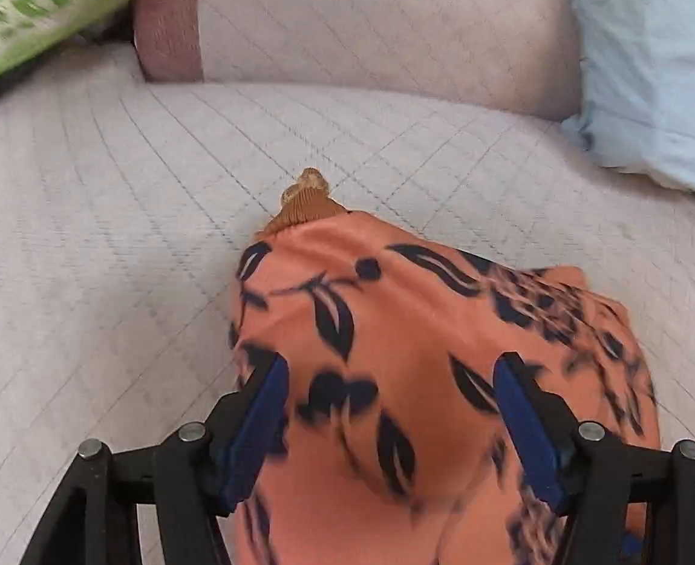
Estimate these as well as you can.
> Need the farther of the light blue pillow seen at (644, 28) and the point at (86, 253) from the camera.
the light blue pillow seen at (644, 28)
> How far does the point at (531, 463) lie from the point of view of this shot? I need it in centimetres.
roughly 7.6 cm
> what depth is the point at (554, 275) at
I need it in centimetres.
roughly 22.7 cm
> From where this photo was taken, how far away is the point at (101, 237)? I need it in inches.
roughly 8.2 in
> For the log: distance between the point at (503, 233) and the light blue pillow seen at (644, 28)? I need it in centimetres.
roughly 32.9 cm
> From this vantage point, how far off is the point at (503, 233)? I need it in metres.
roughly 0.257 m
